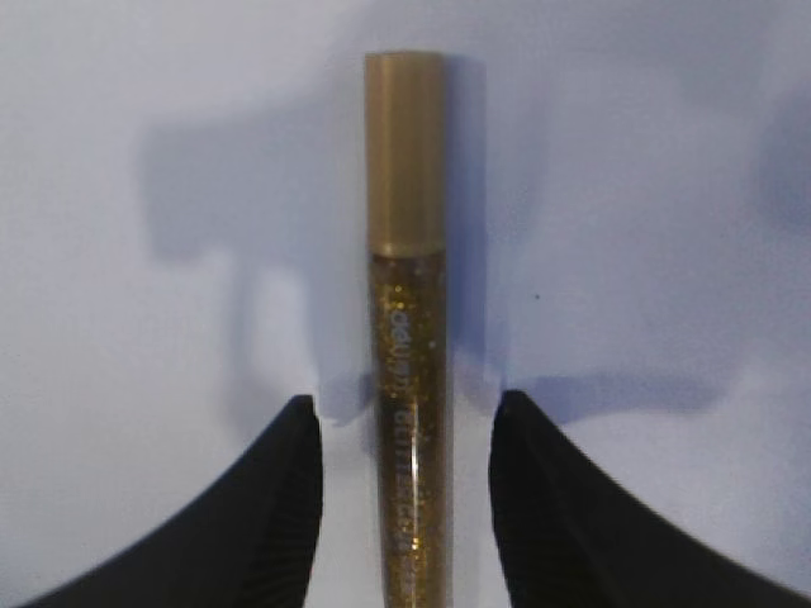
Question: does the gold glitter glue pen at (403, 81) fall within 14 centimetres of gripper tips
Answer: Yes.

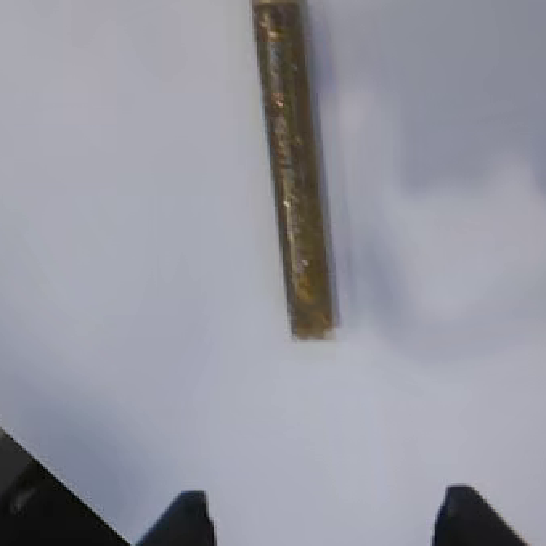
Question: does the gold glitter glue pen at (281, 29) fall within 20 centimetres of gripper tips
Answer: Yes.

